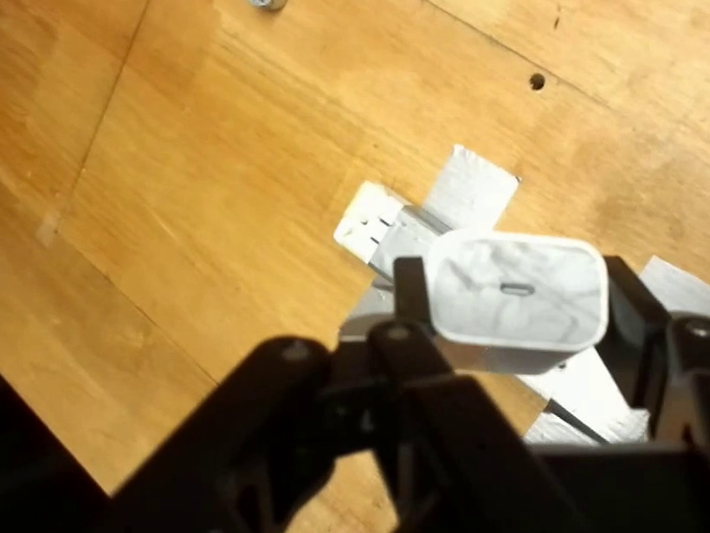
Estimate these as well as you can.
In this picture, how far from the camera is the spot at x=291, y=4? About 46.1 cm
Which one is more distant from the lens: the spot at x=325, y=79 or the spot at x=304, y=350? The spot at x=325, y=79
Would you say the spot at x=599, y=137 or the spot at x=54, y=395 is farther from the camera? The spot at x=54, y=395
